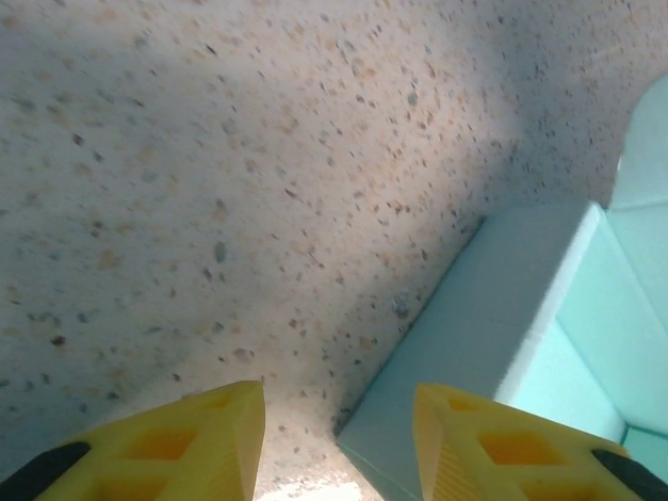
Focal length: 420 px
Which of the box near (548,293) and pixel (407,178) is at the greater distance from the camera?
pixel (407,178)

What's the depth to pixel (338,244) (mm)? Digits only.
128

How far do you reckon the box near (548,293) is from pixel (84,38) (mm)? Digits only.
135

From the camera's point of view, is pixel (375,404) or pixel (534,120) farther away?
pixel (534,120)

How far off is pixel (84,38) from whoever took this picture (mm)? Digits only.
95

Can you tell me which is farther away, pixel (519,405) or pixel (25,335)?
pixel (519,405)

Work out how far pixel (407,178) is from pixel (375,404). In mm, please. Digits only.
75

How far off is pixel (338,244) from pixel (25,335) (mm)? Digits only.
81

